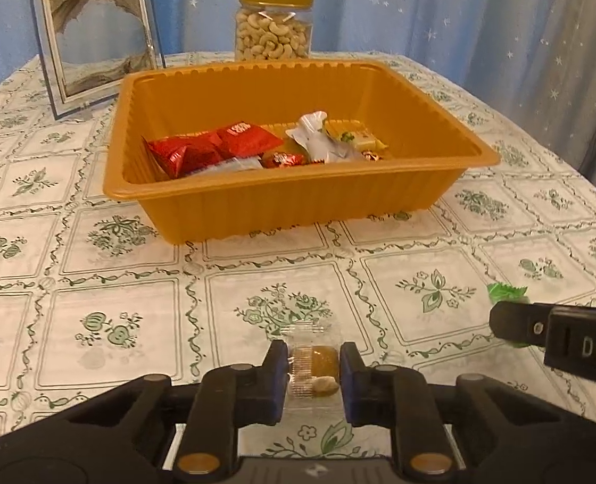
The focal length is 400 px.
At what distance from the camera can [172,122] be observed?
0.363m

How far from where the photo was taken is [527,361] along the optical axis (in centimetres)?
20.1

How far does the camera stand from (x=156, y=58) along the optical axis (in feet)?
1.545

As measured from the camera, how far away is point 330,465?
59 millimetres

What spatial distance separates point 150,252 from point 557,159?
0.484 metres

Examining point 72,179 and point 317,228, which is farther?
point 72,179

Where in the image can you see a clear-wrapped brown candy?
(315, 369)

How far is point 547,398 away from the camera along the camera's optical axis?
0.592 feet

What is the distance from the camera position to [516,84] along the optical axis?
2.723 ft

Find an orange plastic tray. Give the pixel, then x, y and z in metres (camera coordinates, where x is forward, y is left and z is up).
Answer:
(273,215), at (0.262, 0.016, 0.017)

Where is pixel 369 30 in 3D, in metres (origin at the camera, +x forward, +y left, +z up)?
(0.737, -0.145, 0.445)

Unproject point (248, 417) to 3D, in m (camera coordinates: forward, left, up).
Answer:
(0.092, 0.013, -0.044)

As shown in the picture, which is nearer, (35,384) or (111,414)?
(111,414)

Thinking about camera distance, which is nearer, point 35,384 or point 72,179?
point 35,384

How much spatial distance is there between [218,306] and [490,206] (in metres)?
0.255

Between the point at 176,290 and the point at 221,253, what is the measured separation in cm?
4.1

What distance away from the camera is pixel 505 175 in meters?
0.377

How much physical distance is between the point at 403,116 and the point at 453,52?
26.71 inches

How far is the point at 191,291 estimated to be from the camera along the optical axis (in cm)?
22.9

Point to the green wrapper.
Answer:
(507, 292)
